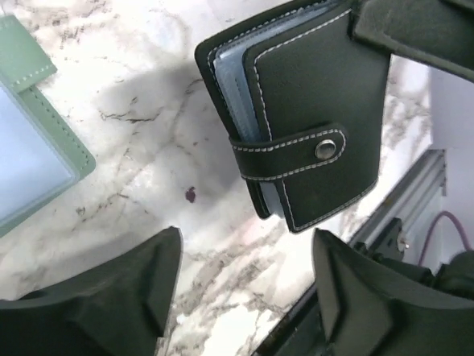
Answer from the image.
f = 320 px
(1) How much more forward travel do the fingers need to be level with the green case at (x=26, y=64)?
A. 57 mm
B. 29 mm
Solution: B
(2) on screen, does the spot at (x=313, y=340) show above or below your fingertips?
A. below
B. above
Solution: A
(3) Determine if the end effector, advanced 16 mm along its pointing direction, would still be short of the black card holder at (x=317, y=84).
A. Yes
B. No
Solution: A
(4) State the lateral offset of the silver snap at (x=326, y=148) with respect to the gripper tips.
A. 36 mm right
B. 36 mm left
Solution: A
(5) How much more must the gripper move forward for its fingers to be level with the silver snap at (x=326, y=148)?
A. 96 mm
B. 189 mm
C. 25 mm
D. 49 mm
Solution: C
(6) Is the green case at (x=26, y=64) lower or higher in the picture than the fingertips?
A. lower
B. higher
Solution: B
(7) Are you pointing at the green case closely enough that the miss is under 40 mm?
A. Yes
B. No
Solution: B
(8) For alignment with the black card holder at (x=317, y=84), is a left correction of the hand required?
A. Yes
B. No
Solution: B
